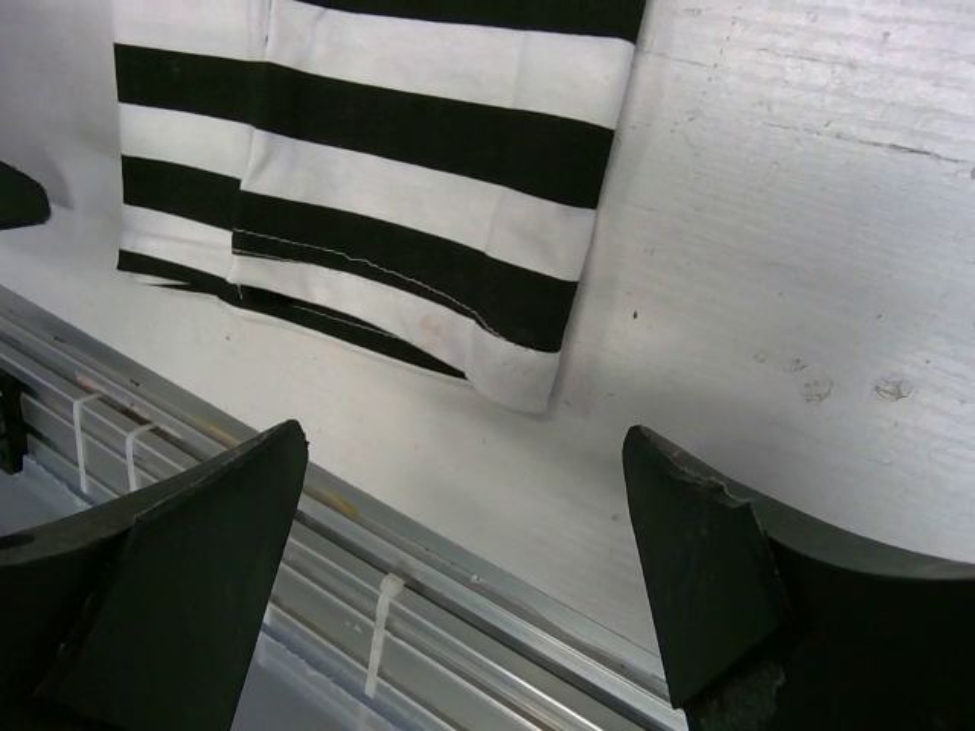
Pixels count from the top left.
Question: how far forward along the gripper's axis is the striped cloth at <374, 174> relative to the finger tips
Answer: 8.4 cm.

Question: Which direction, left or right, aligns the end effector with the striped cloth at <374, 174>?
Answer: Left.

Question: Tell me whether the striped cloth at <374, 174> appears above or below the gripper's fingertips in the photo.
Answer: Above.

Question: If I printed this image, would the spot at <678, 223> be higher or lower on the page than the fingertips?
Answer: Higher.

